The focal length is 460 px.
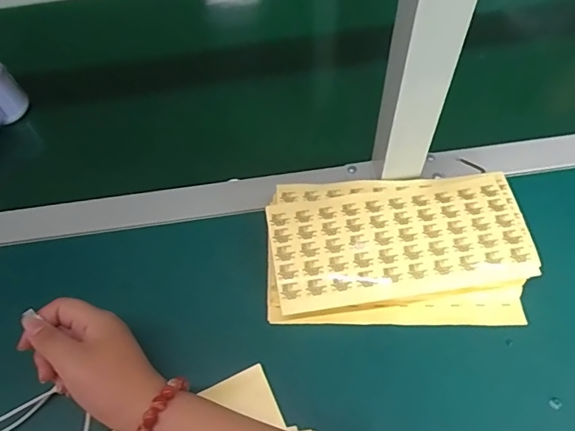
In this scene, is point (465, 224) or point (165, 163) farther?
point (165, 163)

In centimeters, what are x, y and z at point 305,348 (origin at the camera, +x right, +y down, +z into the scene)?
(1.5, 11.4, 39.5)

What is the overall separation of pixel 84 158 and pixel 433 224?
1.708ft

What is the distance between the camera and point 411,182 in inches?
17.65

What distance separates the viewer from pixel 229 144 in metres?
0.89

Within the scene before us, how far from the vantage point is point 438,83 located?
1.175 feet

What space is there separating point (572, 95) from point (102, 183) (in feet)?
4.18

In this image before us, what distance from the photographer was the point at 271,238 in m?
0.41

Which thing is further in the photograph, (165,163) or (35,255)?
(165,163)

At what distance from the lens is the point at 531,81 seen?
4.111 ft

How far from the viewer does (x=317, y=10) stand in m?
0.78

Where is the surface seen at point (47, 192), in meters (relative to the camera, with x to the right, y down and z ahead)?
(-0.352, -0.034, 0.664)

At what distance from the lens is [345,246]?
40.7 centimetres

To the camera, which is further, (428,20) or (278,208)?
(278,208)

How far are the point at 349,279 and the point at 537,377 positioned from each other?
16.8 centimetres

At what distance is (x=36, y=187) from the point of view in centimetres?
64.0

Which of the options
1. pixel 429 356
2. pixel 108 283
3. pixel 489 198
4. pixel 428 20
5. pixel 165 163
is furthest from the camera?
pixel 165 163

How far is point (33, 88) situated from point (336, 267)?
1.481ft

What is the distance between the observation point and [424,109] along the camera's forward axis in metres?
0.38

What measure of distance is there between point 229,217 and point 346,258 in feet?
0.45

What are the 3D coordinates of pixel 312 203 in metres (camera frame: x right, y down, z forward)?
(0.024, -0.011, 0.432)

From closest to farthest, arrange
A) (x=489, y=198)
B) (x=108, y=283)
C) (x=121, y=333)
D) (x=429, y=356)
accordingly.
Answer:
(x=121, y=333) < (x=429, y=356) < (x=489, y=198) < (x=108, y=283)

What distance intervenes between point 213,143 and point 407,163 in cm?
50.9
